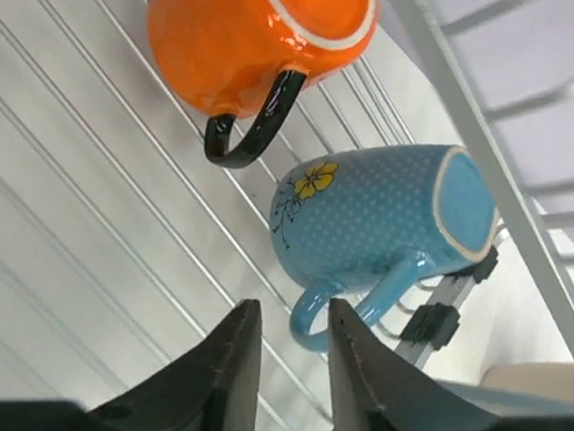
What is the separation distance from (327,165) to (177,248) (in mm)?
91

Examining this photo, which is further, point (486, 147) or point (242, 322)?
point (486, 147)

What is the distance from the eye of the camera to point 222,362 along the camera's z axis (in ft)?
0.313

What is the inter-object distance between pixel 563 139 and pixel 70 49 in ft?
1.379

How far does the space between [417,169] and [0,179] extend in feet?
0.615

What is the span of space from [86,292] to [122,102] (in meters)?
0.097

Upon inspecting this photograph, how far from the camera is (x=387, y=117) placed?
0.414 meters

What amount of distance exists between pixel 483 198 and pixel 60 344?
211 millimetres

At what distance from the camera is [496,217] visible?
0.263m

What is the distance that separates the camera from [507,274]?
518 mm

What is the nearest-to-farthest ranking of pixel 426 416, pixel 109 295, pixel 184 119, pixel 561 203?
pixel 426 416 → pixel 109 295 → pixel 184 119 → pixel 561 203

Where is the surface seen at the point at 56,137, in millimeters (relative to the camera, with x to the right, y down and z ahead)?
(-109, -37, 255)

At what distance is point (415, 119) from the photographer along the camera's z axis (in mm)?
462

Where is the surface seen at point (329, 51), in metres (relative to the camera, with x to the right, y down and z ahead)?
(0.018, -0.071, 0.235)

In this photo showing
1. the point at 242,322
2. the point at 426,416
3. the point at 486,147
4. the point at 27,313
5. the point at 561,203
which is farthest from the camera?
the point at 561,203

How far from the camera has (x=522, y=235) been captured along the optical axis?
0.179m

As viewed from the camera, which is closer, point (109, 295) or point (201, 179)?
point (109, 295)

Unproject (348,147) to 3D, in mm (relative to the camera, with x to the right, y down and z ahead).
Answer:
(44, -48, 384)

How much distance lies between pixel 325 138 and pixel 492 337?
10.44 inches

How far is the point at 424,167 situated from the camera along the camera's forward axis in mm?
246

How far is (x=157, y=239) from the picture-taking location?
278 mm

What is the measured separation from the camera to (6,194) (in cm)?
23.6

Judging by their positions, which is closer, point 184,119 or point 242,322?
point 242,322
